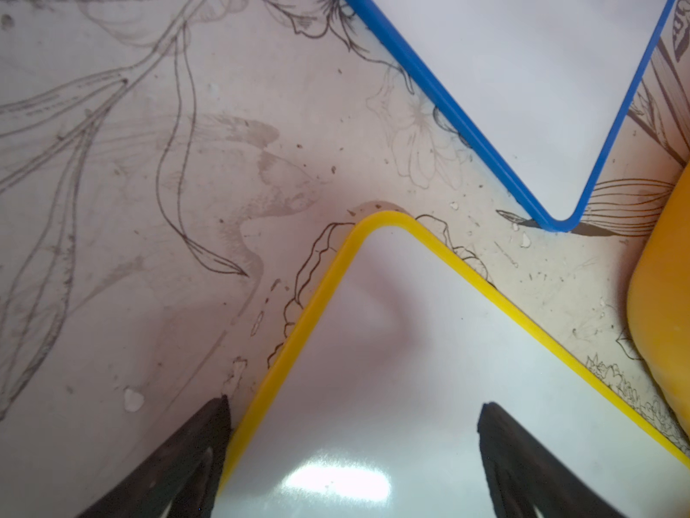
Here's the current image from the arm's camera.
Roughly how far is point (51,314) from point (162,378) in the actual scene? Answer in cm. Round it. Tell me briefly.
Straight line: 3 cm.
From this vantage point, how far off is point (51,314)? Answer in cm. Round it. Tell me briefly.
Close to 8 cm.
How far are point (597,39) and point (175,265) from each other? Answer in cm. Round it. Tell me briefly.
Estimated: 25 cm.
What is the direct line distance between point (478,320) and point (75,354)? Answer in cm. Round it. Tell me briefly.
Around 14 cm, point to point.
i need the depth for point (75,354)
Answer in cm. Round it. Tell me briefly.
9 cm, roughly.
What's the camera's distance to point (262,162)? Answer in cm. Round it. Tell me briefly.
10 cm.
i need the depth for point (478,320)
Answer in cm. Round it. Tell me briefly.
Somewhere near 13 cm.
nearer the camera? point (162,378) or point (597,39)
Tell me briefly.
Point (162,378), I think.
